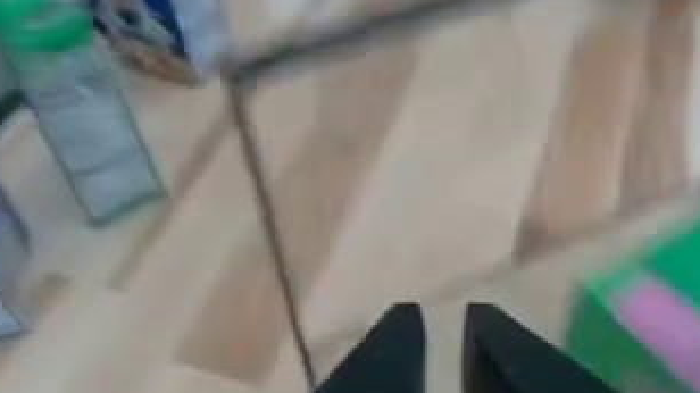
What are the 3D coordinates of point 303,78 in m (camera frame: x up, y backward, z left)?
(0.075, -0.469, 0.029)

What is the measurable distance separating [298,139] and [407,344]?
1.144ft

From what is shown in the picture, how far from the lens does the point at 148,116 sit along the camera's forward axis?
456mm

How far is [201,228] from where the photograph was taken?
39.0cm

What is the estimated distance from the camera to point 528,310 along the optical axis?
11.03 inches

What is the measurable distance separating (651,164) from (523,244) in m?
0.091

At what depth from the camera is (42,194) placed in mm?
419

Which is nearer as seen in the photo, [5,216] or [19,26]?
[19,26]

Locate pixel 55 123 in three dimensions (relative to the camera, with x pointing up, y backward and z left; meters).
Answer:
(0.033, -0.343, 0.136)

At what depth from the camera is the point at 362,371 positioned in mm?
80

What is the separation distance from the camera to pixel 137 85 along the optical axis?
48.1cm

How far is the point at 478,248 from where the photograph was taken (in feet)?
1.192

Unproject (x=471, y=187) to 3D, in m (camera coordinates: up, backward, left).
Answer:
(0.005, -0.392, -0.065)

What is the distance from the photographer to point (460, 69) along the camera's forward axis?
46.2 cm

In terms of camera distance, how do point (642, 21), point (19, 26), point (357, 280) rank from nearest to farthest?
1. point (19, 26)
2. point (357, 280)
3. point (642, 21)

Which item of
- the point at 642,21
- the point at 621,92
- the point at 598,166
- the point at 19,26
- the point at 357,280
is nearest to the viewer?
the point at 19,26

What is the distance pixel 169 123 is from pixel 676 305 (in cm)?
36.8

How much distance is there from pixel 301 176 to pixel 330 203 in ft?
0.092

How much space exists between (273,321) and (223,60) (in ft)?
0.695

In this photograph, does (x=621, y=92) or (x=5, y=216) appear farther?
(x=621, y=92)

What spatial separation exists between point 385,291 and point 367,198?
6.2cm

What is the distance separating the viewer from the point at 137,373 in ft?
1.090

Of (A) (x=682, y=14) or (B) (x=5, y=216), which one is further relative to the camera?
(A) (x=682, y=14)
